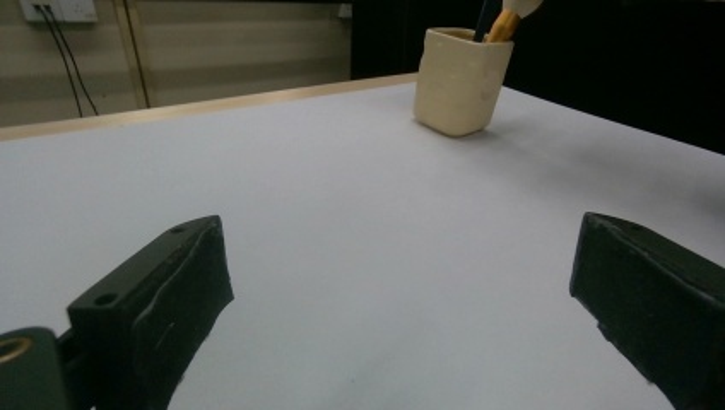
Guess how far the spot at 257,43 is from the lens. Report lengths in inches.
60.6 in
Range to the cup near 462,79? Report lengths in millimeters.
404 mm
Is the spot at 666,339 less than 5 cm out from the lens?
no
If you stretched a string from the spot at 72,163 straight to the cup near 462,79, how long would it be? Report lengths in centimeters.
38.0 cm
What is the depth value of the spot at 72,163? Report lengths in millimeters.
313 mm
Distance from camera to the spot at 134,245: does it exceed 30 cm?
no
